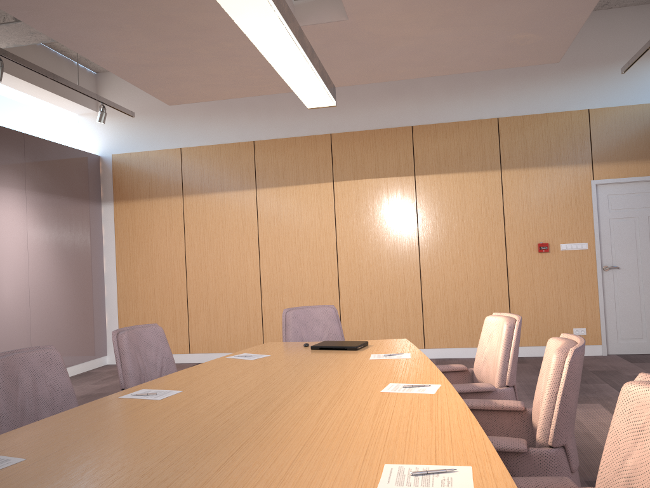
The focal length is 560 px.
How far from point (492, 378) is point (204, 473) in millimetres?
2123

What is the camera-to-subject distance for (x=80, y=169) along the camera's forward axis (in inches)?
306

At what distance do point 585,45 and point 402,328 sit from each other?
424 cm

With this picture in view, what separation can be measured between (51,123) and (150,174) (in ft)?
4.78

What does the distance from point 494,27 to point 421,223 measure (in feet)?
10.6

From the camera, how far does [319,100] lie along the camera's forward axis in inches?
148

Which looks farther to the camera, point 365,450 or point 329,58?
point 329,58

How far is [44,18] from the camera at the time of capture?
3.89 m

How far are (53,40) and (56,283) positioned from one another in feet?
9.77

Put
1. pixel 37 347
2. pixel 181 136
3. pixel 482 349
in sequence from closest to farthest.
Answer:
pixel 37 347, pixel 482 349, pixel 181 136

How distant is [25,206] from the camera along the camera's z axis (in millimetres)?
6673

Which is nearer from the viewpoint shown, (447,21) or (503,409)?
(503,409)

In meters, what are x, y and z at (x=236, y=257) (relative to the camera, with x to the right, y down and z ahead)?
(-1.23, 0.18, 7.81)

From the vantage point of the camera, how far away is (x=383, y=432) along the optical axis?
183cm

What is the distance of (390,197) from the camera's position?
7.42 meters

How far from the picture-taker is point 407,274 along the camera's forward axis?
7359 millimetres

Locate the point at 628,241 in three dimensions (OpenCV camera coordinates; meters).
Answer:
(3.72, -0.04, 6.91)

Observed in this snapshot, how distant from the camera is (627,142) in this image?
6891 millimetres

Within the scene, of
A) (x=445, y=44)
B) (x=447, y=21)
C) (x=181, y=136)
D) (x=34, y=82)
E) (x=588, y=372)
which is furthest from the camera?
(x=181, y=136)

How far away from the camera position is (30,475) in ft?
5.26

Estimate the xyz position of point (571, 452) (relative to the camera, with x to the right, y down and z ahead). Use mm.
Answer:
(921, 779, 2103)

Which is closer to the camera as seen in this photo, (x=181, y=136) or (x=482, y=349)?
(x=482, y=349)

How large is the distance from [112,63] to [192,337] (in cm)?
421
